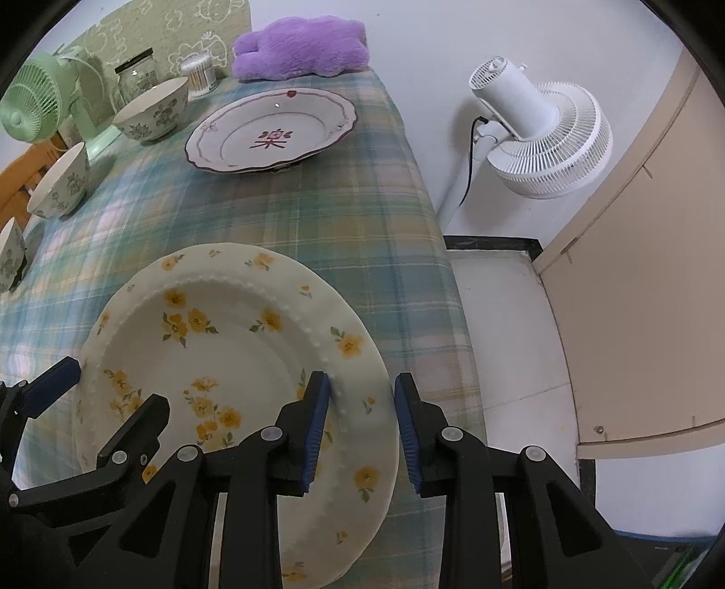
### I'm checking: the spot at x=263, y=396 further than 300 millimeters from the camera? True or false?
False

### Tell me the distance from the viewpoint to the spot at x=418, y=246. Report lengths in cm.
Somewhere near 20.3 centimeters.

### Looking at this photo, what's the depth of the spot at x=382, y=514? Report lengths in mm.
Estimated at 101 millimeters.

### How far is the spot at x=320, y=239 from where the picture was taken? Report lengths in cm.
Approximately 20.0 centimeters.

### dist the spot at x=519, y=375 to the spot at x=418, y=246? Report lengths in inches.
Roughly 36.8 inches in a straight line.

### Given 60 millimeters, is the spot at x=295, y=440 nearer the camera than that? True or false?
False

